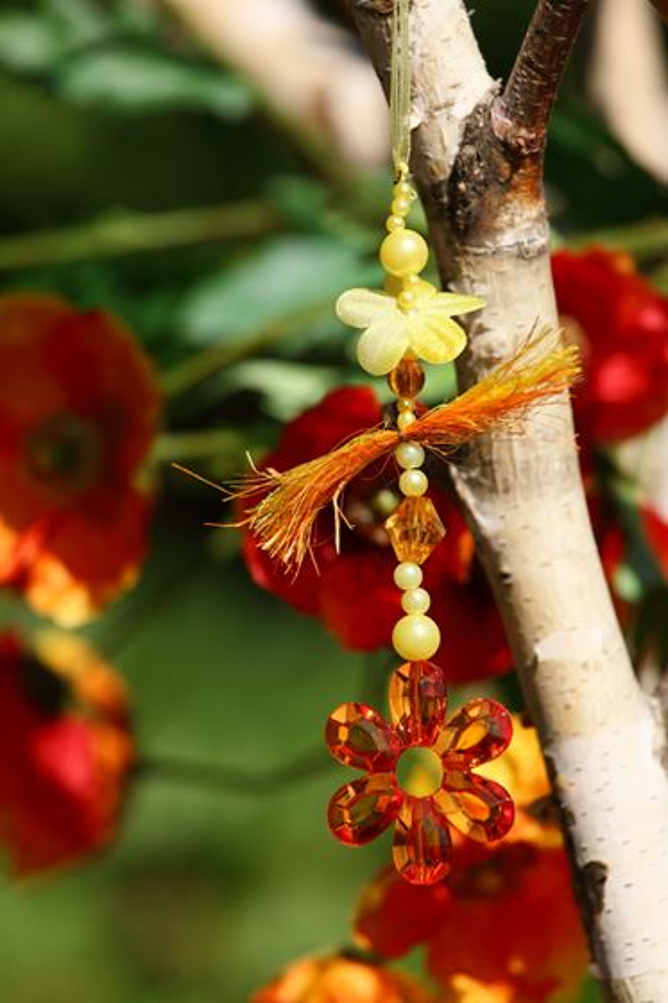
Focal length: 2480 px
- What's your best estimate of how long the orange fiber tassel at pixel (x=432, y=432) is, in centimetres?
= 6.3
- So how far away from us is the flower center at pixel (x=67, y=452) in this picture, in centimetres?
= 61.0
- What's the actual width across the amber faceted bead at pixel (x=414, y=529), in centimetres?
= 1.0
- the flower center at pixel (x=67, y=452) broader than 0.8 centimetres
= Yes
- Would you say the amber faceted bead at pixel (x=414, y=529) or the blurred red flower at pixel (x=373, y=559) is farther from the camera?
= blurred red flower
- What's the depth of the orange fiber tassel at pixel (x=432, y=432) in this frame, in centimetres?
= 41.1
